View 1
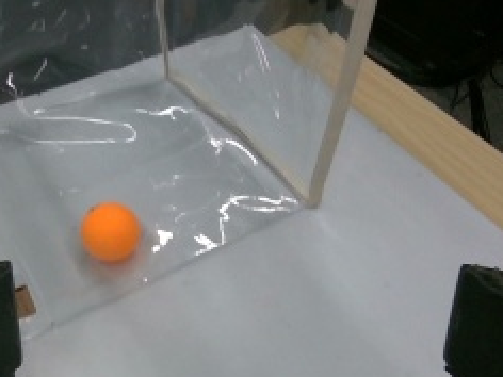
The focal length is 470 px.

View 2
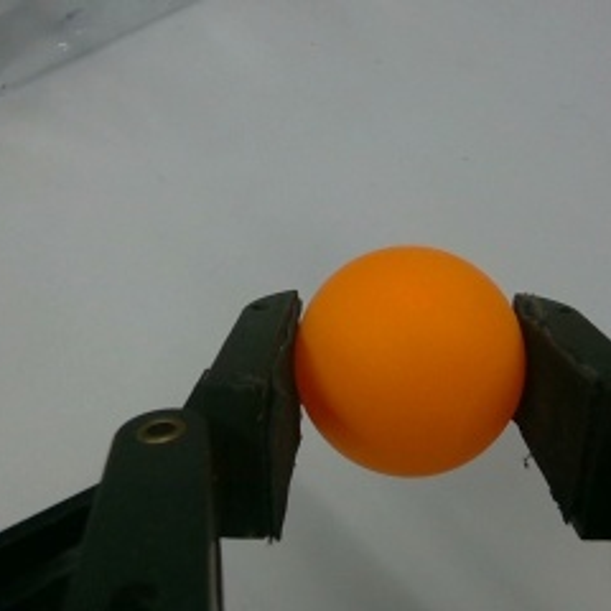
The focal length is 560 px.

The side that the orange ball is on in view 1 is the left.
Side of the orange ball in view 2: right.
